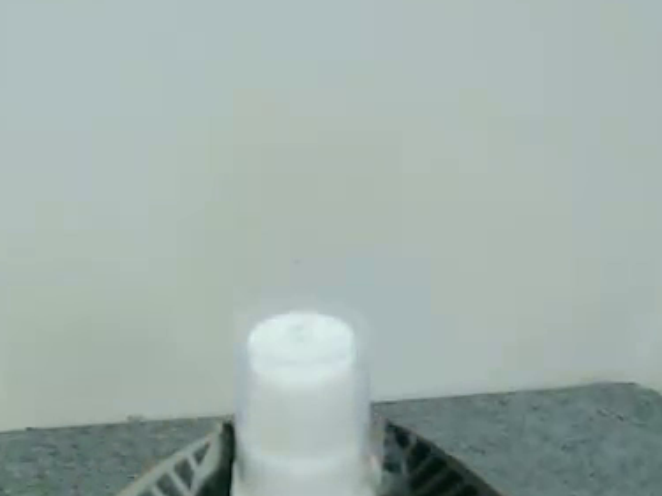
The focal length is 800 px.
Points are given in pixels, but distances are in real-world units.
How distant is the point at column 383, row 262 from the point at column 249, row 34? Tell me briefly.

About 20.8 cm apart.

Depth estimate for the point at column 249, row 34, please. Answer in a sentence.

I'd estimate 47.8 cm.

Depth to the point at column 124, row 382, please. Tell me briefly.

55.6 cm, roughly.

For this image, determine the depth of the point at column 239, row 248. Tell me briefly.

Roughly 54.5 cm from the viewpoint.

